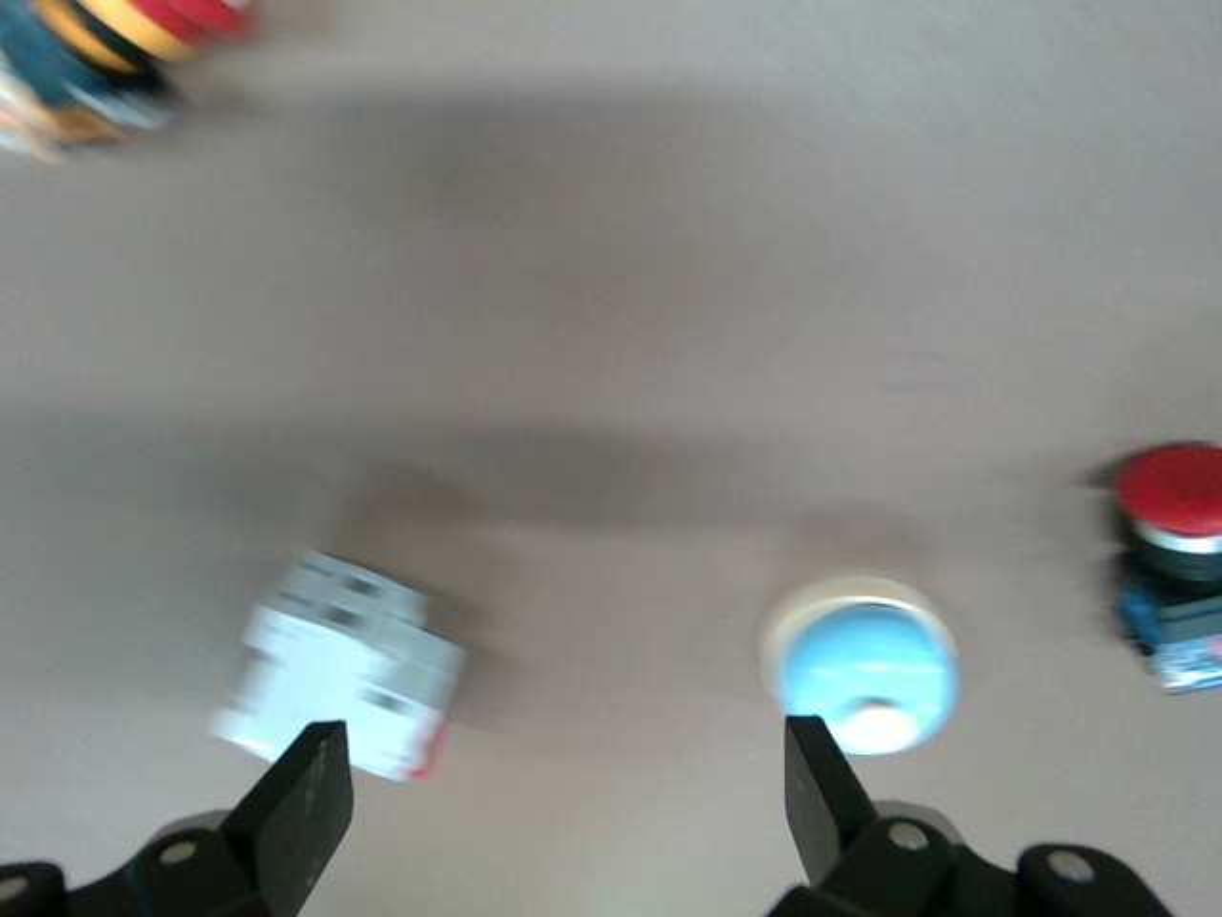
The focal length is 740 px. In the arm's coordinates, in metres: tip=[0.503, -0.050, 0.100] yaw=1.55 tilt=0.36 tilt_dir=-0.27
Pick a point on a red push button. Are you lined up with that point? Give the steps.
Red push button: pixel (1169, 554)
Where the gripper would land: (608, 499)
Error right in the picture ~ 0.175 m
Error up in the picture ~ -0.001 m
Picture right, in the arm's axes = (cos(yaw), sin(yaw)) = (cos(1.55), sin(1.55)) = (0.021, 1.000)
Picture up, in the arm's axes = (-sin(yaw), cos(yaw)) = (-1.000, 0.021)
Move = error right * picture right + error up * picture up = 0.175 * (0.021, 1.000) + (-0.001) * (-1.000, 0.021) = (0.005, 0.175) m
Target = tip + move = (0.503, -0.050) + (0.005, 0.175) = (0.508, 0.125) m
Length of the move = sqrt(0.005**2 + 0.175**2) = 0.175 m
Lined up (within 0.02 m)? 0.175 >= 0.02, so no
